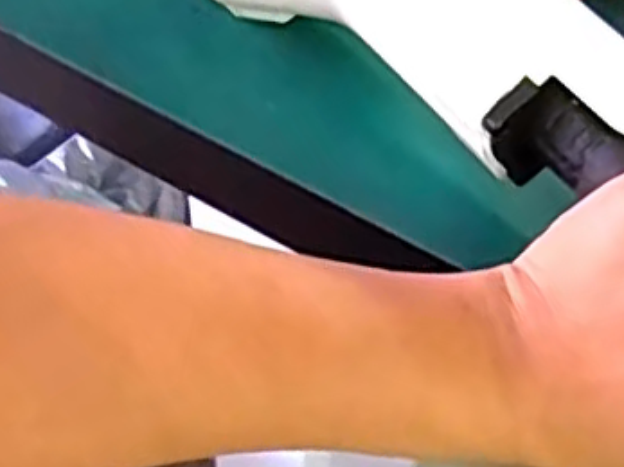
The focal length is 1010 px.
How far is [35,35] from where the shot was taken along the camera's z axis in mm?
408

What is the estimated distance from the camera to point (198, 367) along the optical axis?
0.267 meters

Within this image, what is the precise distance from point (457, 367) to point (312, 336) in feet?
0.139

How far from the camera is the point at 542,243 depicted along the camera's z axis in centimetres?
30.1

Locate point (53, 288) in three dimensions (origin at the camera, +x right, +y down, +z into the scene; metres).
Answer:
(-0.064, 0.014, 0.259)

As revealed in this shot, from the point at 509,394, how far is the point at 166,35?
0.213m

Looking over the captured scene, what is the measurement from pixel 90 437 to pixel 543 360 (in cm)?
12.4

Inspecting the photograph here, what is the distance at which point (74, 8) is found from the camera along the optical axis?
417 millimetres

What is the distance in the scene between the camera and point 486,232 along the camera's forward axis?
14.29 inches

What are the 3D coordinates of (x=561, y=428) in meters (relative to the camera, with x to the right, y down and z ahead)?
(0.070, 0.055, 0.275)

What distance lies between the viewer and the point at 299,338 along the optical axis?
0.907 feet

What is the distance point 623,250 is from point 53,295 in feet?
0.484

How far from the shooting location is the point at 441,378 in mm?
281

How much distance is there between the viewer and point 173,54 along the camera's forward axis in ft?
1.352

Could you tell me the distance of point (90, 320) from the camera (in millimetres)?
257

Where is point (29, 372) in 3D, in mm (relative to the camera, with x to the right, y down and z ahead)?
(-69, 35, 256)
